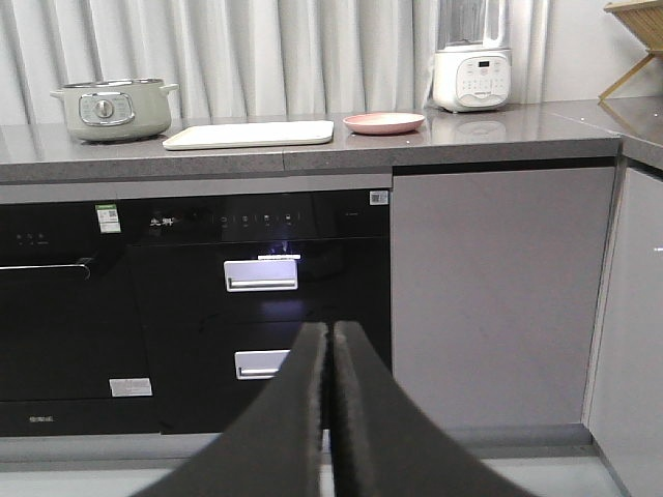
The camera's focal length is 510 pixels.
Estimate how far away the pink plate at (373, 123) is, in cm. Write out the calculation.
Physical size ≈ 18.7 cm
Endpoints: (345, 123), (421, 123)
Apparent size = 421 - 345 = 76 px
Distance from the camera = focal length * physical size / apparent size = 510 * 18.7 / 76 = 125.5 cm
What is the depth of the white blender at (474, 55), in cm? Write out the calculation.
Physical size ≈ 19.9 cm
Endpoints: (435, 55), (510, 55)
Apparent size = 510 - 435 = 75 px
Distance from the camera = focal length * physical size / apparent size = 510 * 19.9 / 75 = 135.3 cm
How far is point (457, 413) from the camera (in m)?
1.297
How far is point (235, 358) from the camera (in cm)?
125.7
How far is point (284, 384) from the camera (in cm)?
8.9
